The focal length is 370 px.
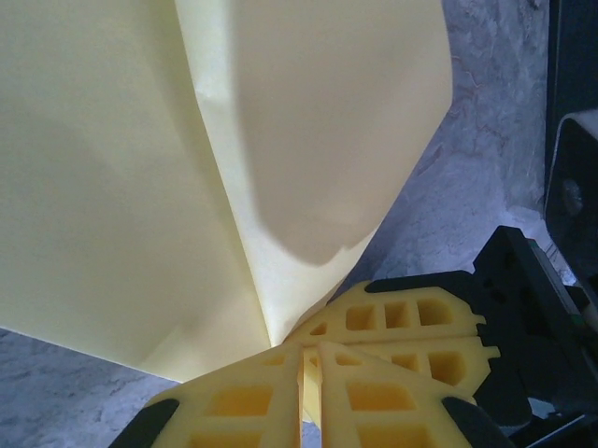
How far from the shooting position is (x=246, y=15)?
0.254ft

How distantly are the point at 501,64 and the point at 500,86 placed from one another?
13 millimetres

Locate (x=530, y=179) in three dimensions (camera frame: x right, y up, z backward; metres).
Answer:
(0.203, 0.040, -0.326)

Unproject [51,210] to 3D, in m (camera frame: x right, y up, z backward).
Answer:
(-0.046, 0.003, -0.066)

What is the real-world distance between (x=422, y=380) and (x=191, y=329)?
6.0 centimetres

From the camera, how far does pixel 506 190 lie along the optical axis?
0.924 feet

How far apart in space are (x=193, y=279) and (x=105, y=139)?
0.132 ft

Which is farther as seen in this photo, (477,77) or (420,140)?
(477,77)

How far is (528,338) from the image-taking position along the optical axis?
10.7 centimetres

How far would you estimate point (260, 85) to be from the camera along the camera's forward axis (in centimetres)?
8.6

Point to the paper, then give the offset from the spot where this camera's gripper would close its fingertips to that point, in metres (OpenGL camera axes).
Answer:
(112, 187), offset (-0.039, 0.042, 0.020)

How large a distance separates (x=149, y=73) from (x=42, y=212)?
0.107ft

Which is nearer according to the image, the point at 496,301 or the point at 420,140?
the point at 496,301

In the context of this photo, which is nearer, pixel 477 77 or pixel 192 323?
pixel 192 323

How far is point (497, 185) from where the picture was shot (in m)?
0.260

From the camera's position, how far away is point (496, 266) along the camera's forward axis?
0.140 metres

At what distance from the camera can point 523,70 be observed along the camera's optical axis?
0.228 metres

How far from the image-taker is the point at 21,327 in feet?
0.224
